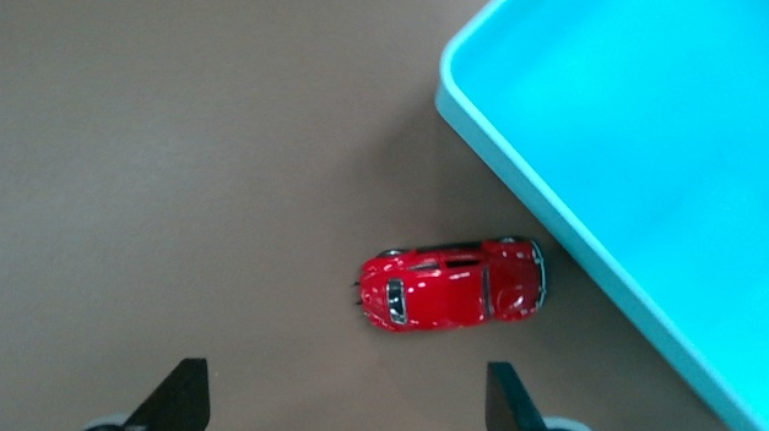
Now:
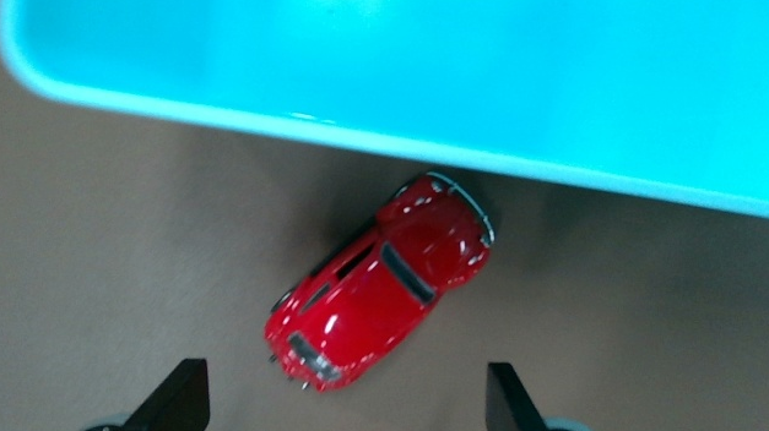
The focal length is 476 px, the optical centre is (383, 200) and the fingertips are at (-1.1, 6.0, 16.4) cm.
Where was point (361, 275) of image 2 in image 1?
[461, 273]
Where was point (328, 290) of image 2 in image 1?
[435, 268]
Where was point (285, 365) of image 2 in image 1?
[369, 292]
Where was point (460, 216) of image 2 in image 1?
[533, 280]
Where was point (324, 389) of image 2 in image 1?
[377, 324]
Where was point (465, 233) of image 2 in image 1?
[529, 292]
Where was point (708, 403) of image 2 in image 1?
out of view
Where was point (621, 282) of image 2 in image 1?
[590, 391]
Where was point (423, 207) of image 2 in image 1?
[516, 260]
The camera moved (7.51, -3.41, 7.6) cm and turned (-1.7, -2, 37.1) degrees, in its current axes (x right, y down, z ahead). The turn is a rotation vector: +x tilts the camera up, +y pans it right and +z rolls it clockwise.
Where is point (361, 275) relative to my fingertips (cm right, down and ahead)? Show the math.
Same point in image 1: (461, 273)
Lens distortion: small
Without the rotation = (461, 273) rotated by (1.7, 2, -37.1) degrees = (501, 193)
Parallax in x = 501 - 361 = 140 px
Pixels from centre = 501 - 383 = 118 px
Depth = (focal length · move right - pixels from centre · move ahead) / parallax = (476 · 7.51 - 118 · 7.6) / 140 = (3574.76 - 896.8) / 140 = 2677.96 / 140 = 19.1 cm
Right of the camera = (x - centre x) · depth / focal length = (361 - 383) · 19.1 / 476 = -0.9 cm
Down from the camera = (y - centre y) · depth / focal length = (275 - 200) · 19.1 / 476 = 3.0 cm
From the fingertips = (right, down, depth) - fingertips = (-0.9, 3.0, 19.1) - (-1.1, 6.0, 16.4) = (0.2, -3.0, 2.7) cm
Is that point where the fingertips would close? no
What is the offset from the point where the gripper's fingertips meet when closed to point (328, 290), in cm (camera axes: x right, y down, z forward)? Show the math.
Same point in image 1: (435, 268)
Lens distortion: small
Without the rotation = (435, 268) rotated by (1.7, 2, -37.1) degrees = (477, 205)
Parallax in x = 477 - 328 = 149 px
Pixels from centre = 477 - 383 = 94 px
Depth = (focal length · move right - pixels from centre · move ahead) / parallax = (476 · 7.51 - 94 · 7.6) / 149 = (3574.76 - 714.4) / 149 = 2860.36 / 149 = 19.2 cm
Right of the camera = (x - centre x) · depth / focal length = (328 - 383) · 19.2 / 476 = -2.2 cm
Down from the camera = (y - centre y) · depth / focal length = (290 - 200) · 19.2 / 476 = 3.6 cm
From the fingertips = (right, down, depth) - fingertips = (-2.2, 3.6, 19.2) - (-1.1, 6.0, 16.4) = (-1.1, -2.4, 2.8) cm
Is that point where the fingertips would close? no
